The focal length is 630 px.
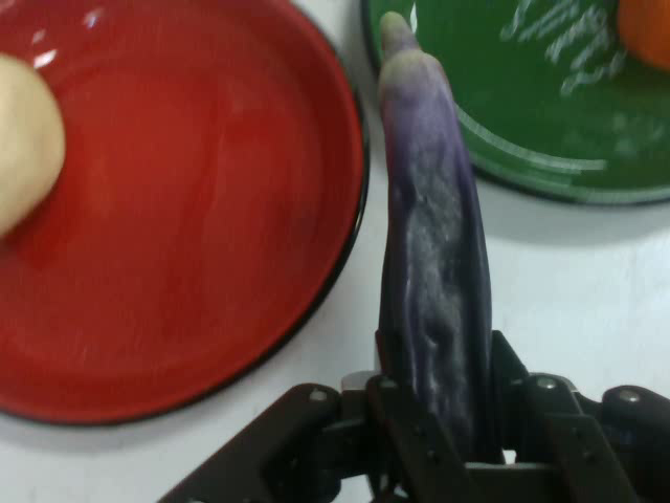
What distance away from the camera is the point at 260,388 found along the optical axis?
0.29 m

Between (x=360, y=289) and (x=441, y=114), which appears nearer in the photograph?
(x=441, y=114)

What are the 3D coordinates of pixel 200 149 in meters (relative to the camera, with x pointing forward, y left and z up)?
(0.327, 0.070, 0.052)

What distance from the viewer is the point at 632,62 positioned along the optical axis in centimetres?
31.7

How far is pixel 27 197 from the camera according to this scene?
30.3 cm

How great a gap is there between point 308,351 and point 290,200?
7.5 cm

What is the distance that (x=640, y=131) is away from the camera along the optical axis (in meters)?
0.31

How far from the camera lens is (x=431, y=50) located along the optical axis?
1.080ft

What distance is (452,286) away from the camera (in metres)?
0.16

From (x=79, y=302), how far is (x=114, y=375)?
4.2 centimetres

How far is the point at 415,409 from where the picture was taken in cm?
11.9

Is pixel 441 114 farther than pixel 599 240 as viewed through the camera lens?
No

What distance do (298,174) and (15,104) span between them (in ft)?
0.44

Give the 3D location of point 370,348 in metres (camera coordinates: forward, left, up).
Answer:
(0.295, -0.016, -0.046)

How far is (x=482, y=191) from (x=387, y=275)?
6.10 inches

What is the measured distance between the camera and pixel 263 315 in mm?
299

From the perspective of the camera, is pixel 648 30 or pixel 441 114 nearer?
pixel 441 114

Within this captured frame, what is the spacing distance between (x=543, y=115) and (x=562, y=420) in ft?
0.76

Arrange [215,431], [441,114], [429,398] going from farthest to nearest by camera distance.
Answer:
[215,431] → [441,114] → [429,398]

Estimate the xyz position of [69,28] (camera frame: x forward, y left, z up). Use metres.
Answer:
(0.339, 0.141, 0.118)

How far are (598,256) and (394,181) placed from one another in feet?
0.54

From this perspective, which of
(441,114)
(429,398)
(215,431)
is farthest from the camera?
(215,431)

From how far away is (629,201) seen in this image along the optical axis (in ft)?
0.94
